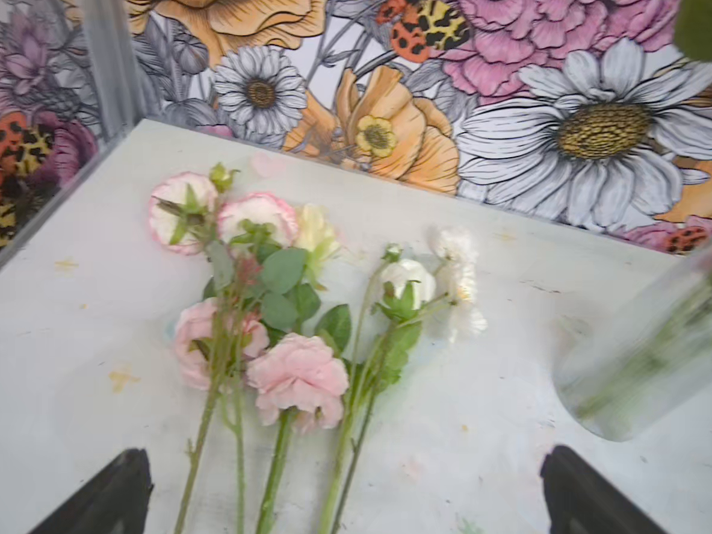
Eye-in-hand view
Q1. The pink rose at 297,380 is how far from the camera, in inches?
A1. The pink rose at 297,380 sits about 12.2 inches away.

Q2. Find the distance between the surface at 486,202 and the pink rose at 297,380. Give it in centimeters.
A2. approx 42.8 centimeters

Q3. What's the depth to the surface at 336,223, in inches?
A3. Close to 19.8 inches.

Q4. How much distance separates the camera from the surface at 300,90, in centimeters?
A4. That's 53.4 centimeters.

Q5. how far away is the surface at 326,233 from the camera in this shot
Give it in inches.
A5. That's 17.3 inches.

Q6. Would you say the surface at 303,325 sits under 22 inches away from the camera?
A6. yes

